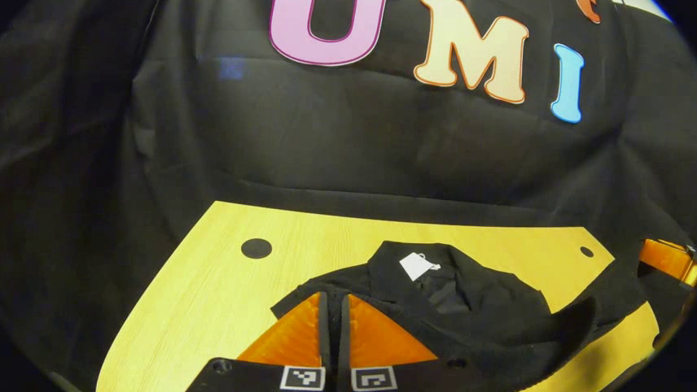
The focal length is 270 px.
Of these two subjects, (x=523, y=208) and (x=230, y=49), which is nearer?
(x=230, y=49)

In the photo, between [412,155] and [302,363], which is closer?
[302,363]

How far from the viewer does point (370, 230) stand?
490mm

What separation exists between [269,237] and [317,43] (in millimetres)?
478

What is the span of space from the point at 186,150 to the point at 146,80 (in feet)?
0.89

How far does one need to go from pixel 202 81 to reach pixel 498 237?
85.0 cm

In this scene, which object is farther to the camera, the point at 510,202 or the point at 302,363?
the point at 510,202

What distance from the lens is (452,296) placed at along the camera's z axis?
336 millimetres

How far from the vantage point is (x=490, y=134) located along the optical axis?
0.59m

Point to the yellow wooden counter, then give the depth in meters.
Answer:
(199, 311), 0.257 meters

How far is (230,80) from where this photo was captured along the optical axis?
52.9cm

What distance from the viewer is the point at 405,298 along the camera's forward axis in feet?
1.05

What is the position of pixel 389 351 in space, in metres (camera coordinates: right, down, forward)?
(0.017, 0.069, 0.083)

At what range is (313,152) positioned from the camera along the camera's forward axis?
623 millimetres

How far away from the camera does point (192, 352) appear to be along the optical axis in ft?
0.65

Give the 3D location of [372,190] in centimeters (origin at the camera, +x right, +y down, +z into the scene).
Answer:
(6.4, -1.5, 67.7)

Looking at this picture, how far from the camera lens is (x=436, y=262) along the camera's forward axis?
0.40m

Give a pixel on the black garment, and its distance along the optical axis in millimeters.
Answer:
(469, 311), 313 millimeters

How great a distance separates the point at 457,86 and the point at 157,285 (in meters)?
0.73
